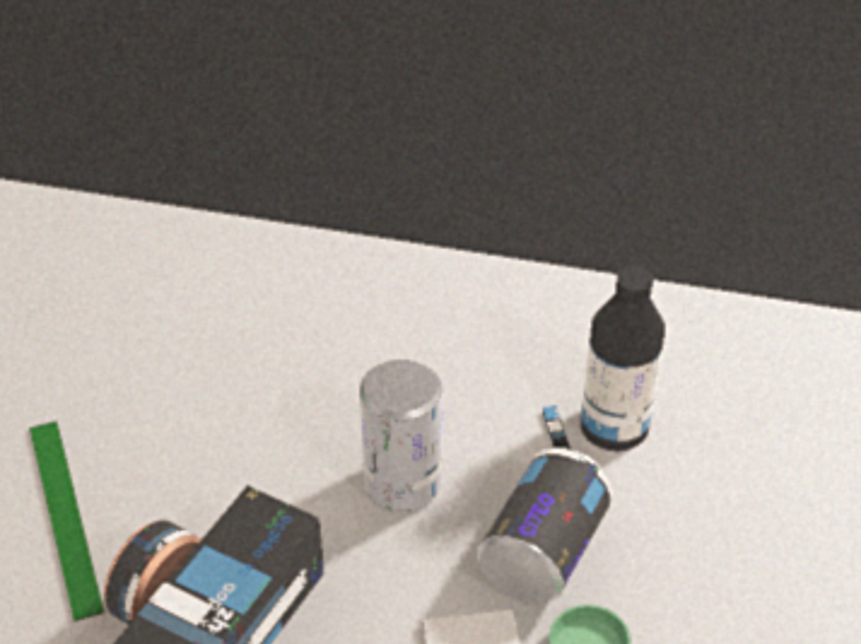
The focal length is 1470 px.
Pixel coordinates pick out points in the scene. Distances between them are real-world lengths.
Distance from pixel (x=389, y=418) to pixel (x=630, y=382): 211 millimetres
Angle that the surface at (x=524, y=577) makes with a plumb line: 0°
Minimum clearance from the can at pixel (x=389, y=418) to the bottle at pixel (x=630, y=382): 134 millimetres
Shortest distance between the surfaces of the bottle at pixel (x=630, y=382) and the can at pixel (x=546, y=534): 71 millimetres
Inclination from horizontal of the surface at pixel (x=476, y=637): 0°
